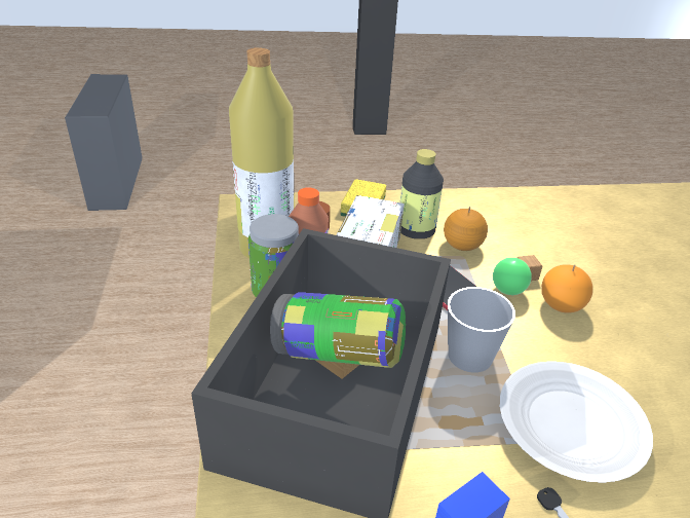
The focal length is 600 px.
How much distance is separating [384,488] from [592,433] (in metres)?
0.281

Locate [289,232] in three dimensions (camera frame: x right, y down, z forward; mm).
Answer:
(-75, -35, 802)

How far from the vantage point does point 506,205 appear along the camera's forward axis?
1.110m

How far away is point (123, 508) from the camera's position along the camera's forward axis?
1.519 m

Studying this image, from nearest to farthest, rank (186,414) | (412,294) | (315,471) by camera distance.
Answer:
(315,471) < (412,294) < (186,414)

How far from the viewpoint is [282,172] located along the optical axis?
859mm

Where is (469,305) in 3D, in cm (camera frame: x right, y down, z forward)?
(16.4, 6.1, 77.9)

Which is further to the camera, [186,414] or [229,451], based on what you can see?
[186,414]

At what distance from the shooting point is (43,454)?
1637mm

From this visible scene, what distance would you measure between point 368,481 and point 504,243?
562mm

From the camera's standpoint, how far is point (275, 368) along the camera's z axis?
29.59 inches

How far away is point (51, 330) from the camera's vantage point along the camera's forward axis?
2.020 metres

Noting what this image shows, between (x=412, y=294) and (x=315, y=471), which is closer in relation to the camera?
(x=315, y=471)

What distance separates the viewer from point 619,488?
0.633 meters

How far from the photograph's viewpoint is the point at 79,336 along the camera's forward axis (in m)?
2.001

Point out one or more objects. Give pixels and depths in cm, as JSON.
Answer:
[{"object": "plate", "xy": [576, 421], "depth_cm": 69.8}, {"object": "key", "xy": [551, 501], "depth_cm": 61.5}, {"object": "ball", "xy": [511, 275], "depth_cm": 85.7}, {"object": "bottle", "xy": [421, 196], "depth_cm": 95.6}]

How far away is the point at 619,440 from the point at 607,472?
59 millimetres

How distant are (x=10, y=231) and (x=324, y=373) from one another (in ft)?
7.169
